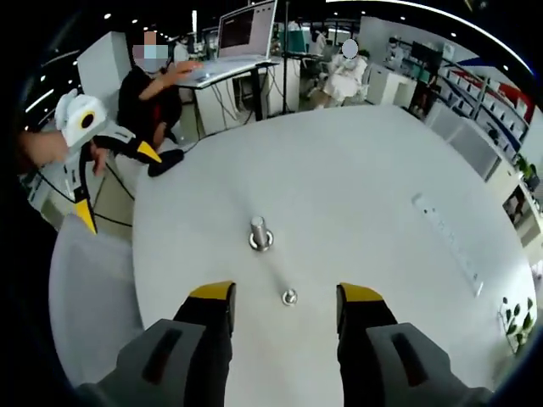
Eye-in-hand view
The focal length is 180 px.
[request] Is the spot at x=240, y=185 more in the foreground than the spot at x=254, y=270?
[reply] No
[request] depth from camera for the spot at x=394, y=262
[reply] 10 inches
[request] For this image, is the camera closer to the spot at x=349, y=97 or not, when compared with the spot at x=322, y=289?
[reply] No
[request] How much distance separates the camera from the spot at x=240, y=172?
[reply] 15 inches
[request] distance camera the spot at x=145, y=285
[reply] 9 inches
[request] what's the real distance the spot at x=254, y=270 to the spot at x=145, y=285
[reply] 8 inches
